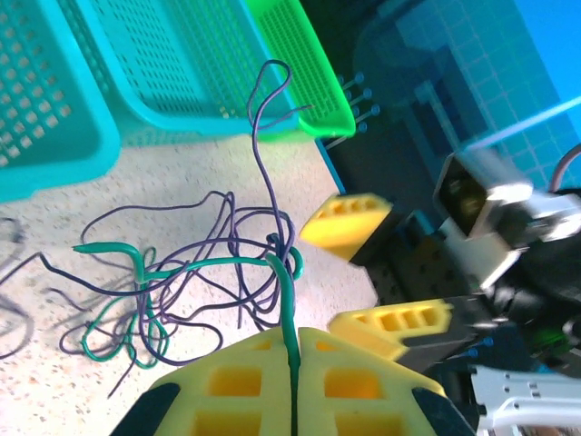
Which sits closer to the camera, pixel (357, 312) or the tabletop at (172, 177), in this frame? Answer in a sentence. Between the tabletop at (172, 177) and pixel (357, 312), the nearer to the camera turns out to be pixel (357, 312).
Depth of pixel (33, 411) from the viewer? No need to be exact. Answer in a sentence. From the viewpoint of this photo, pixel (33, 411) is 221 mm away.
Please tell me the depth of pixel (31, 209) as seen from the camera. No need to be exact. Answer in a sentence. The camera is separated from pixel (31, 209) by 265 mm.
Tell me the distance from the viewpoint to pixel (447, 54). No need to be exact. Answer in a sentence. From the lens, pixel (447, 54) is about 642 mm away.
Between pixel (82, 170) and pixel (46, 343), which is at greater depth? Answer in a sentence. Checking pixel (82, 170) against pixel (46, 343), the farther from the camera turns out to be pixel (46, 343).
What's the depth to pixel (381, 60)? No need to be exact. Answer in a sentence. Pixel (381, 60) appears at a camera distance of 695 mm.
